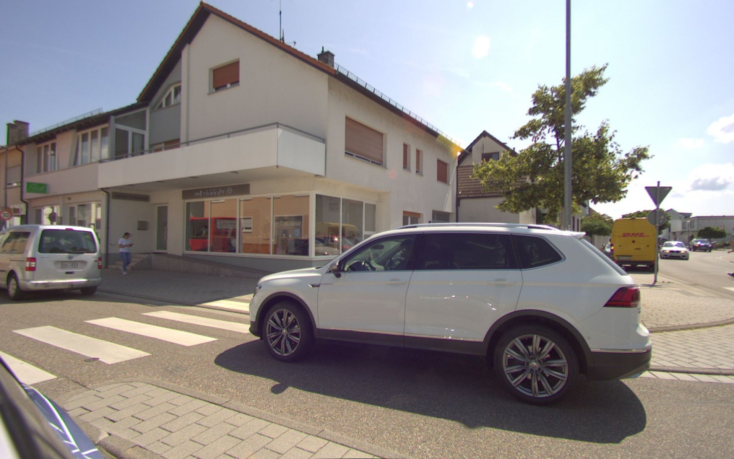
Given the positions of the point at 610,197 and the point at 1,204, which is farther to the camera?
the point at 1,204

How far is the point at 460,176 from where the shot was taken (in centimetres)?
2566

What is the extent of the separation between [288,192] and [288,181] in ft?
1.35

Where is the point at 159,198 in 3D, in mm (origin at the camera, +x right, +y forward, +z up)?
(-9666, 18289, 1396)

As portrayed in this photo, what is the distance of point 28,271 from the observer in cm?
849

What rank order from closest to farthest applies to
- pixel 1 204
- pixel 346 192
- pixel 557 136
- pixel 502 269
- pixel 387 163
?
pixel 502 269, pixel 557 136, pixel 346 192, pixel 387 163, pixel 1 204

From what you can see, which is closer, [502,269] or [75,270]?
[502,269]

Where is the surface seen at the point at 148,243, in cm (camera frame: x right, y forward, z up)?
(-1044, 1875, -75)

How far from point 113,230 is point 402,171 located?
44.3ft

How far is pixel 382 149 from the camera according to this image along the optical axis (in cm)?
1643

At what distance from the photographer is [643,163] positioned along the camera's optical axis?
8.51 meters

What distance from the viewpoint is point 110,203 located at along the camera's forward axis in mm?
17353

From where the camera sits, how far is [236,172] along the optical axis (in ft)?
40.8

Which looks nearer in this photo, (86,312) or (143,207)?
(86,312)

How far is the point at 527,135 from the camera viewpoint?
9042mm

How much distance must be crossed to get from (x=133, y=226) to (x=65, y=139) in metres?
6.48

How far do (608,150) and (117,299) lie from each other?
11.6 metres

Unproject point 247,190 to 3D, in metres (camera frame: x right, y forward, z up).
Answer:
(-4.47, 14.95, 1.44)

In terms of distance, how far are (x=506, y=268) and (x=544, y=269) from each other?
1.12 ft

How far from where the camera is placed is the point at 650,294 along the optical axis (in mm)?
3200

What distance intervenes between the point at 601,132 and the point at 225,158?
10203 millimetres

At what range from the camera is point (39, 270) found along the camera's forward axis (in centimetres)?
861

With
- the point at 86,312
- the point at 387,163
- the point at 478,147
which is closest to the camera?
the point at 86,312
